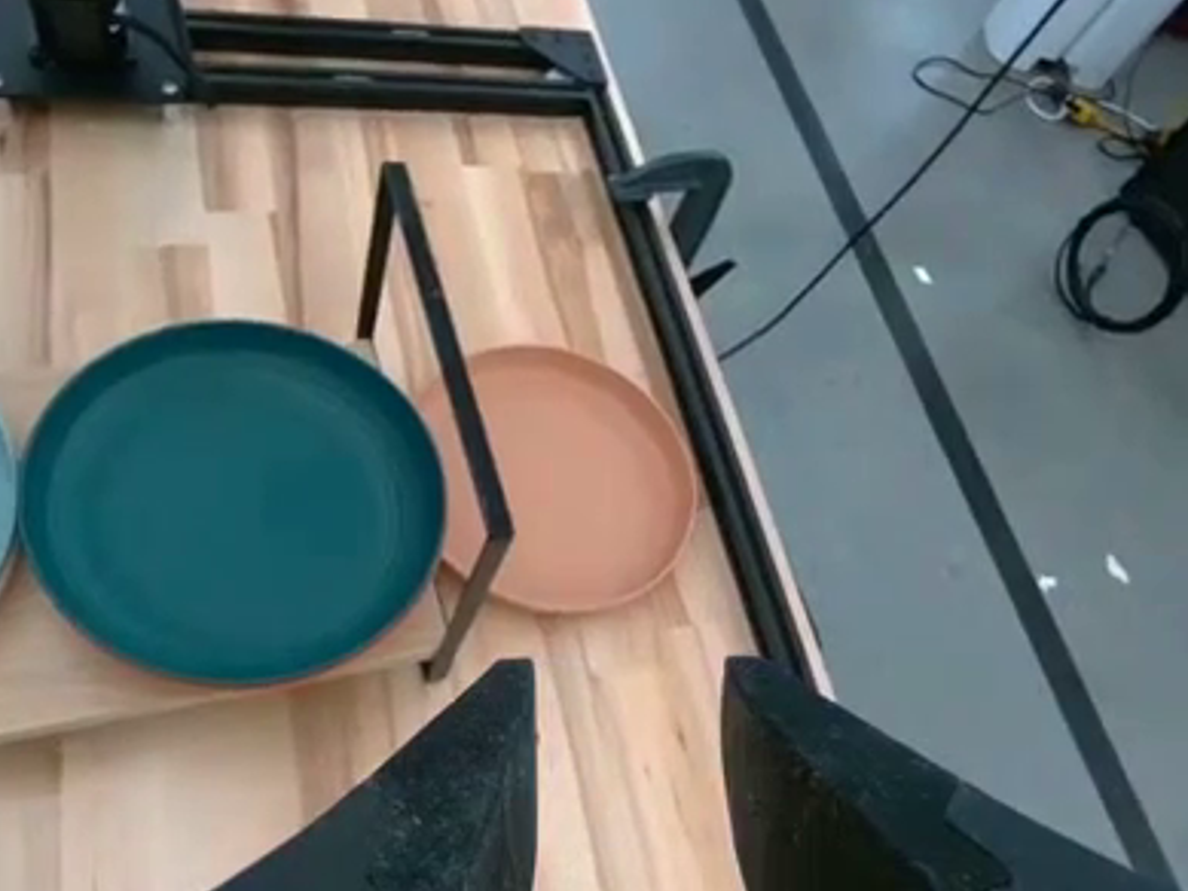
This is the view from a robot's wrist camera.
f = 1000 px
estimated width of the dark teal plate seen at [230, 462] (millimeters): 190
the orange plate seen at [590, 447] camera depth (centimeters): 64.8
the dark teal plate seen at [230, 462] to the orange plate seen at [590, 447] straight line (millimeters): 246
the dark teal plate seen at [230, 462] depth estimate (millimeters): 486
